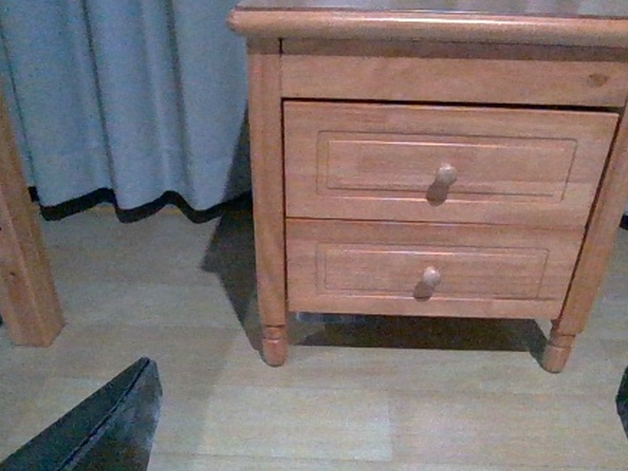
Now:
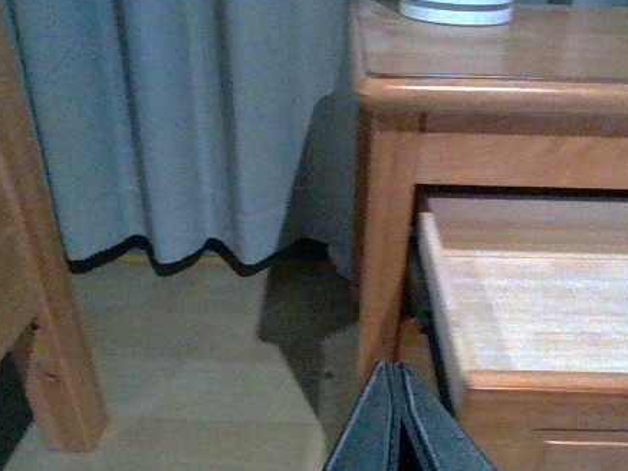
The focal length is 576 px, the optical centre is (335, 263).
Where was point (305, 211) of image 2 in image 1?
hidden
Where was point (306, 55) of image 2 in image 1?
hidden
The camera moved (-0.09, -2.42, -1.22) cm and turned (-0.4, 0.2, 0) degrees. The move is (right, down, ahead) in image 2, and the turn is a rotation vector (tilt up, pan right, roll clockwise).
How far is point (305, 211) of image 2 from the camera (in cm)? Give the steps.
Match in image 1: hidden, so can't triangulate
Depth by eye: about 103.7 cm
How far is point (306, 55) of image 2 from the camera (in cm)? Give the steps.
Match in image 1: hidden, so can't triangulate
Depth by eye: about 87.4 cm
